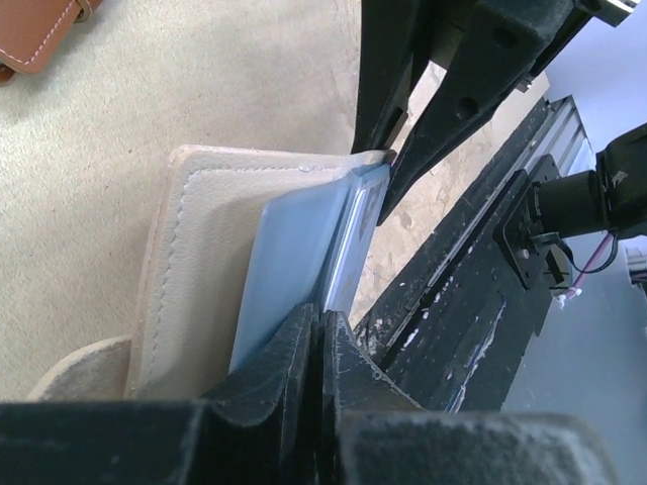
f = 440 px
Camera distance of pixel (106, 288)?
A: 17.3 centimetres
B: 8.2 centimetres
A: 17.3 centimetres
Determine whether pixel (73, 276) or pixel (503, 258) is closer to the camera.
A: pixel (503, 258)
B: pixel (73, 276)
B: pixel (73, 276)
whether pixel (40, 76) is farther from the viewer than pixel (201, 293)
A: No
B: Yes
B: Yes
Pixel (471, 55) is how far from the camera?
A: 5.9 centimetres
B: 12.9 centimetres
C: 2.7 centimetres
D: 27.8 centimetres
B: 12.9 centimetres
